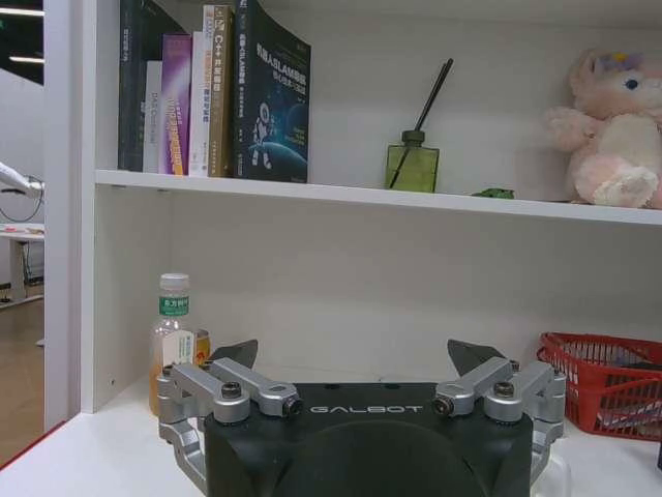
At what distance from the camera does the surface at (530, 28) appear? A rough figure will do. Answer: The depth is 71 cm.
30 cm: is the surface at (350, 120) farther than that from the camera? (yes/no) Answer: yes
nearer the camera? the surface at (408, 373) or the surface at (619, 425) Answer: Going with the surface at (619, 425).
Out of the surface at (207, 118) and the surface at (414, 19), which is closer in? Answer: The surface at (207, 118) sits closer.
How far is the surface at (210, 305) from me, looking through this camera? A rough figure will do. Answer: The depth is 79 cm.
